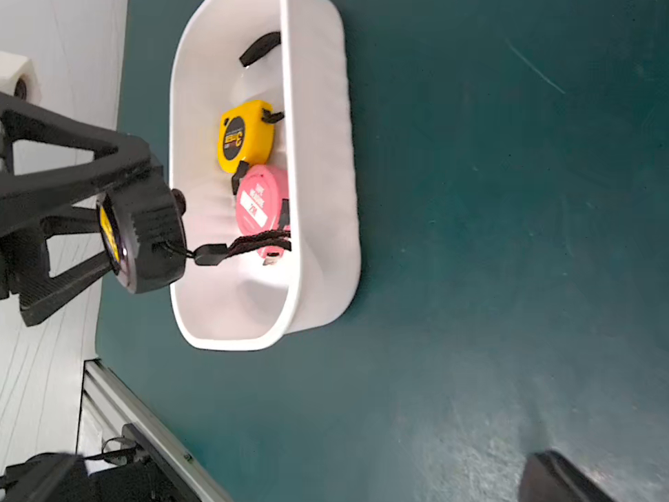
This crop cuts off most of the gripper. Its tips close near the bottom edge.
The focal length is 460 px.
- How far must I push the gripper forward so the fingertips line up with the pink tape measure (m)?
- The pink tape measure is 0.267 m ahead.
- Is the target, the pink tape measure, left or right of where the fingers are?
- Left, that's it.
